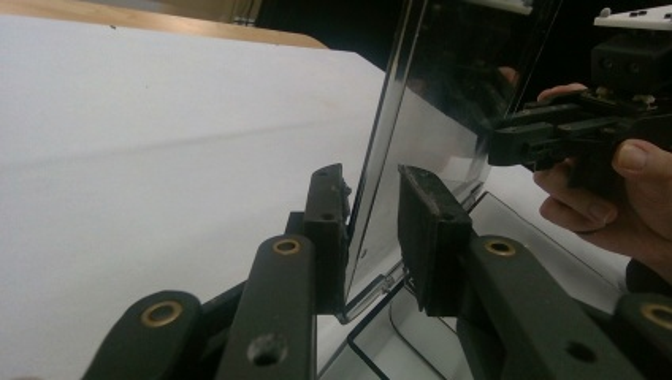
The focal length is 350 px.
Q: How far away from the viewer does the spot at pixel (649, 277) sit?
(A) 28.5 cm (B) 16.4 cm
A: A
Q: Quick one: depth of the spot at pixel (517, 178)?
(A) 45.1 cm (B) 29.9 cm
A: A
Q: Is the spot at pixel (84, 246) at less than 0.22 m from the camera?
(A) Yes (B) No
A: A
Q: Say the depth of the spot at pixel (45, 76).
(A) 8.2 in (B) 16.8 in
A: A
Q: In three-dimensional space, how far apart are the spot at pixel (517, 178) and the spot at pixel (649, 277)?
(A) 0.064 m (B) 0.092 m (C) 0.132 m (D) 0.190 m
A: D
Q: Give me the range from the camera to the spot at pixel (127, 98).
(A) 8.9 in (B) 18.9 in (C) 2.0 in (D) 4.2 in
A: A
